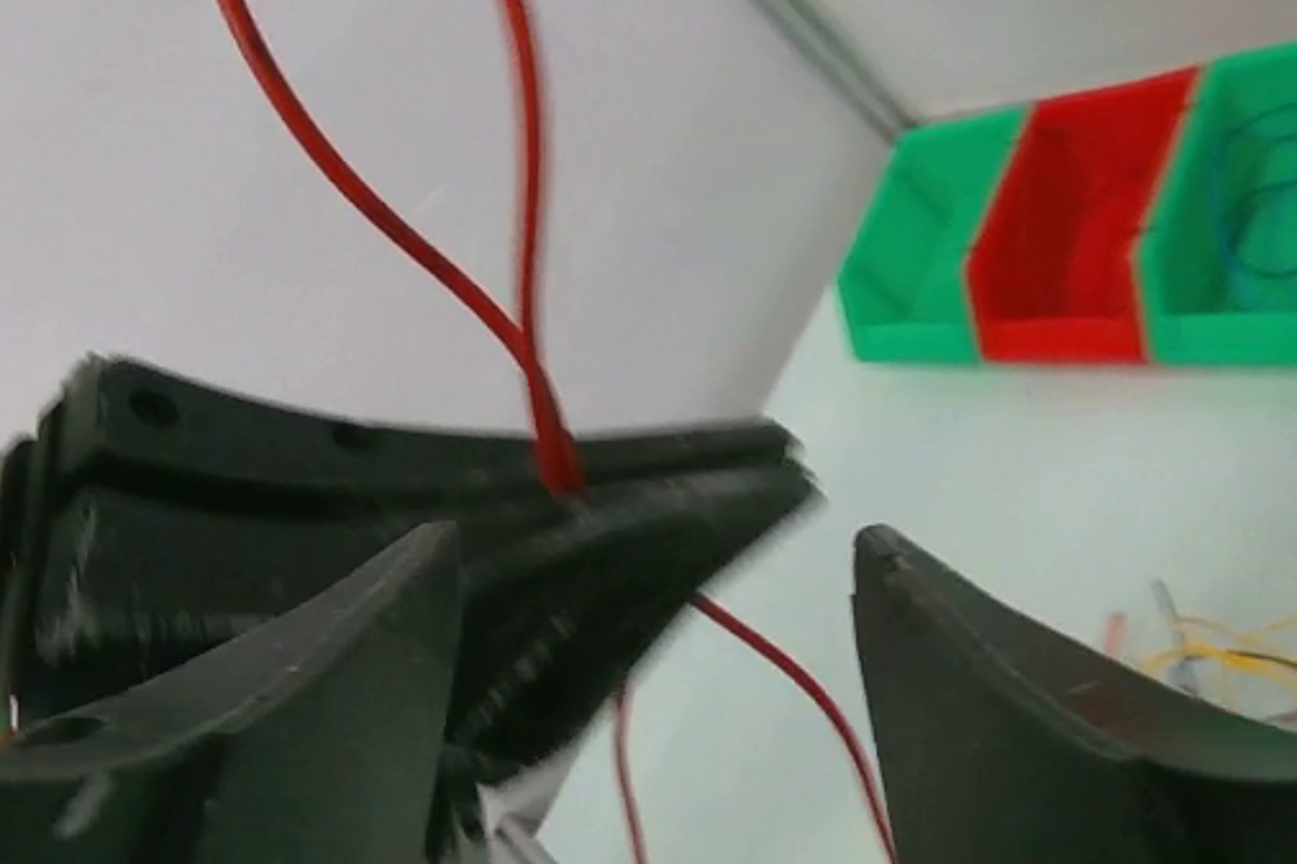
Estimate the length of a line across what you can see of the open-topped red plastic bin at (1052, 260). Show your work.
True size ≈ 18.1 cm
Edge pixels: (1049, 360), (1096, 89)
Size in pixels = √((1096 − 1049)² + (360 − 89)²) = 275 px
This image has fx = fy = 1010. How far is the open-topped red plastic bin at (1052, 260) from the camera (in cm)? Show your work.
Depth = focal length × true size / size in pixels = 1010 × 18.1 / 275 = 66.5 cm
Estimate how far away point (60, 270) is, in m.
0.620
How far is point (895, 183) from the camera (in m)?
0.780
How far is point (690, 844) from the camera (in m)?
0.690
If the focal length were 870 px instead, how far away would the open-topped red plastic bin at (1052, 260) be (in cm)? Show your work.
Depth = focal length × true size / size in pixels = 870 × 18.1 / 275 = 57.3 cm
